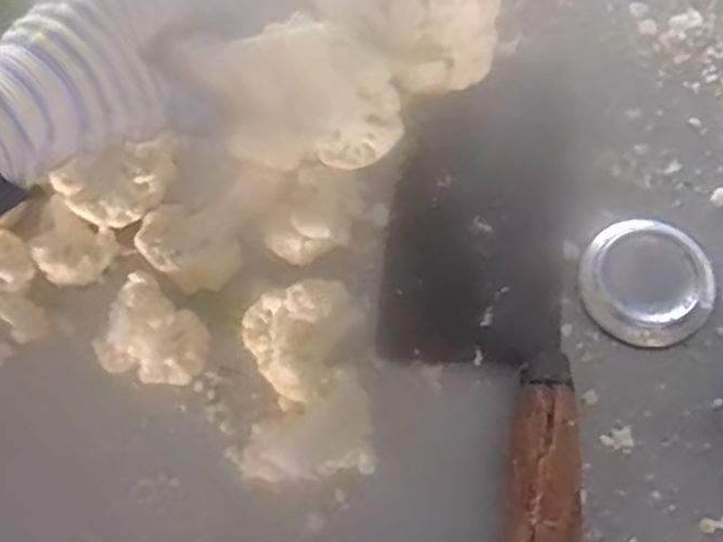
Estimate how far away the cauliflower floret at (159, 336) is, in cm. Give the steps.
Edge pixels: (109, 313), (208, 357)
Actual size ≈ 5.0 cm
Size in pixels = sqrt((208 - 109)^2 + (357 - 313)^2) = 108 px
Focal length ≈ 760 px
Distance from the camera = focal length * actual size / size in pixels = 760 * 5.0 / 108 = 35.2 cm
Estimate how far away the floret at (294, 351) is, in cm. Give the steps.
Edge pixels: (257, 368), (356, 303)
Actual size ≈ 5.4 cm
Size in pixels = sqrt((356 - 257)^2 + (368 - 303)^2) = 118 px
Distance from the camera = focal length * actual size / size in pixels = 760 * 5.4 / 118 = 34.8 cm
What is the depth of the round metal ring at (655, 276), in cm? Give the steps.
Edge pixels: (577, 284), (716, 284)
Actual size ≈ 6.6 cm
Size in pixels = 716 - 577 = 139 px
Distance from the camera = focal length * actual size / size in pixels = 760 * 6.6 / 139 = 36.1 cm
